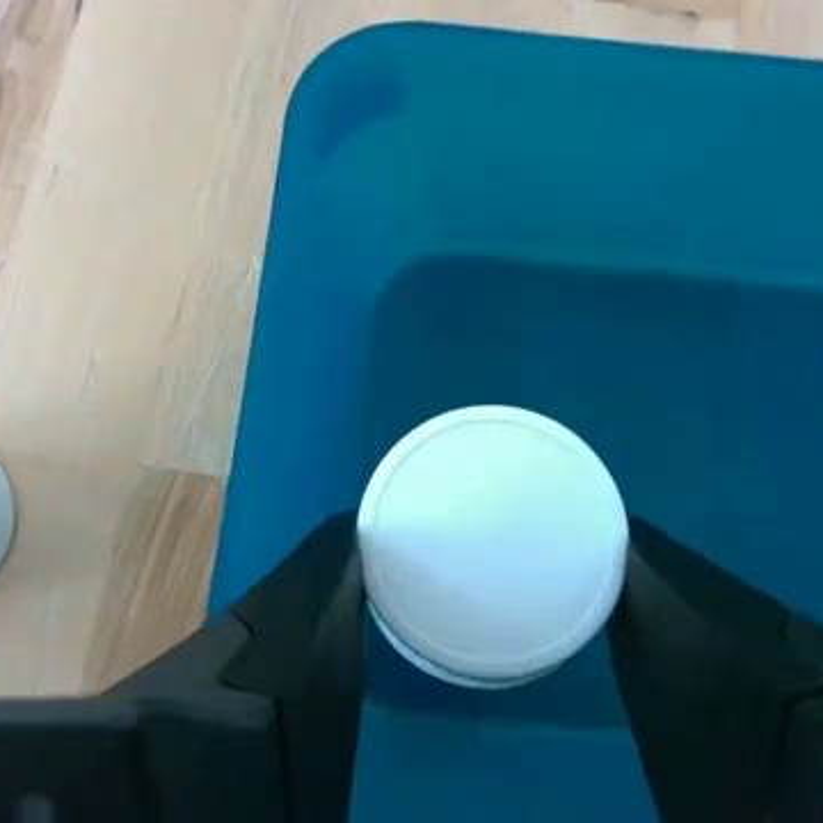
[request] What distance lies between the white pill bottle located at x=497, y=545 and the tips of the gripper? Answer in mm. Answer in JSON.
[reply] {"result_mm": 11}
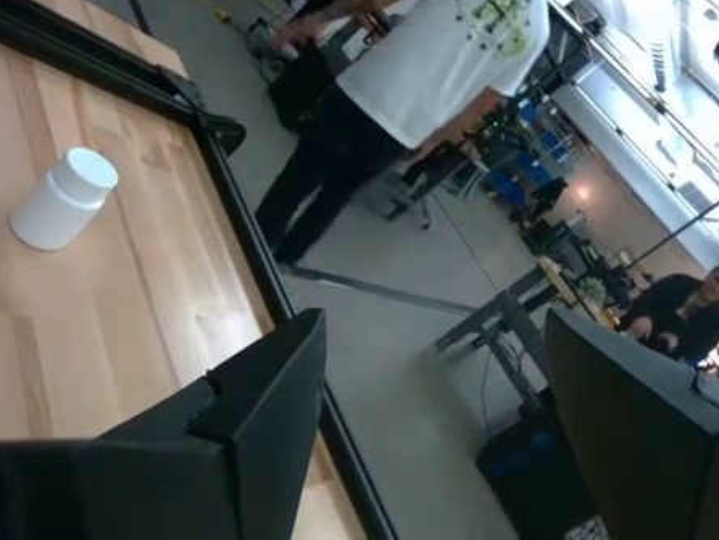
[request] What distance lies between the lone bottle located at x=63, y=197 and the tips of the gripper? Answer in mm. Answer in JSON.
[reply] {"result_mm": 336}
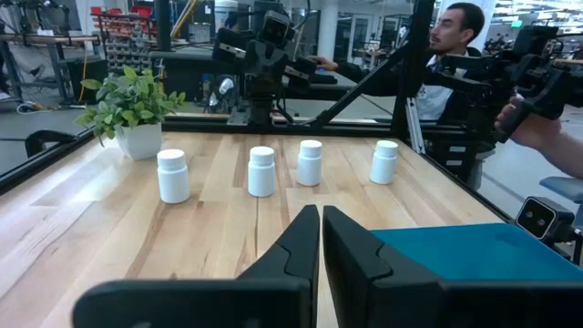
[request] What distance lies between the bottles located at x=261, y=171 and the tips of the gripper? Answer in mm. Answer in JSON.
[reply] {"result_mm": 367}
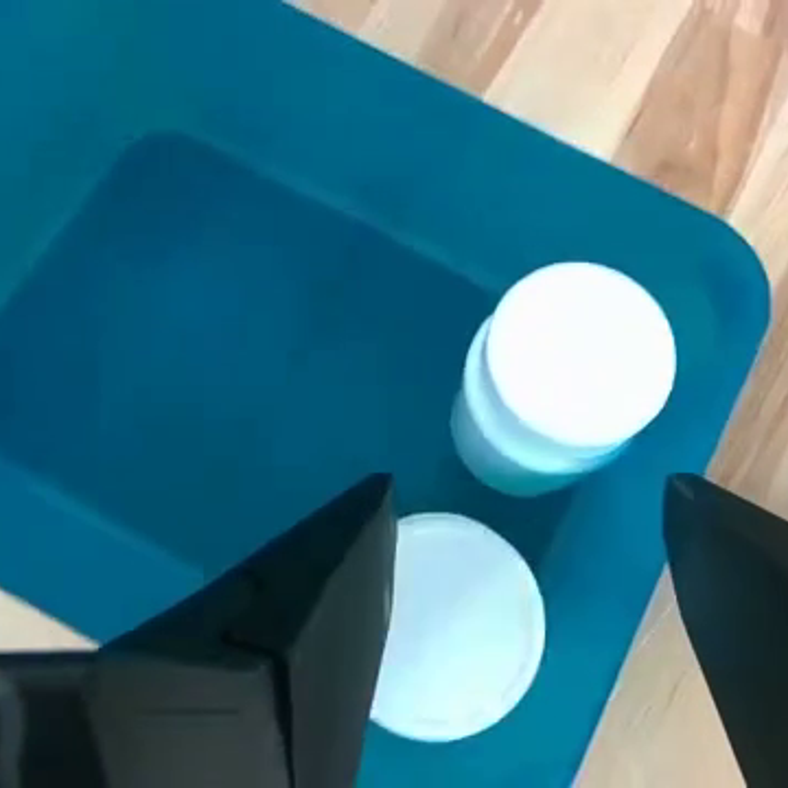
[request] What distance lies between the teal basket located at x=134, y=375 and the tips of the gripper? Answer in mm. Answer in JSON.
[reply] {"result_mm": 137}
